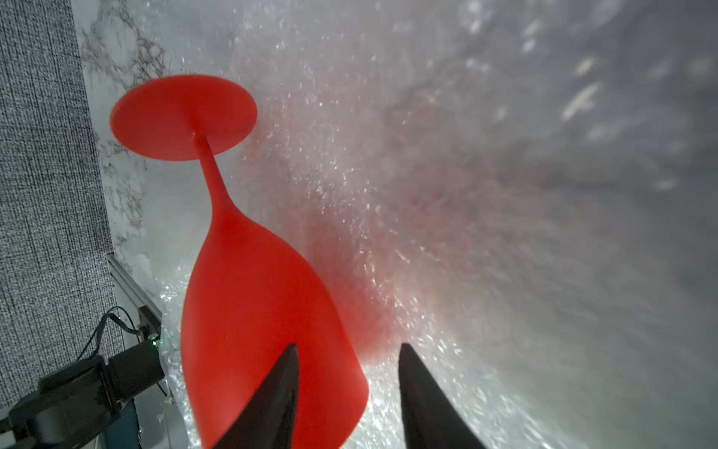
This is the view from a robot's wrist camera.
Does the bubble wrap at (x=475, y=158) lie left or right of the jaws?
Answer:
right
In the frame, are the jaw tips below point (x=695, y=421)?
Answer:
No.
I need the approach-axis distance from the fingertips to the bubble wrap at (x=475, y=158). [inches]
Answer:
Still 1.8 in.
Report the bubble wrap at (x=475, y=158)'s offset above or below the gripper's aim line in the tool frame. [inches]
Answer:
Move the gripper 2.4 in up.
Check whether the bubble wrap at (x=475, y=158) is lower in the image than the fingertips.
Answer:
No.
